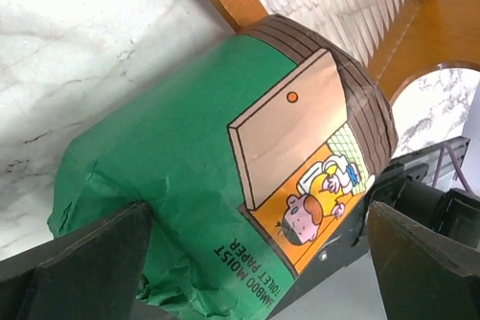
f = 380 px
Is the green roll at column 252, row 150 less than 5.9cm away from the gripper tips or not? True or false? true
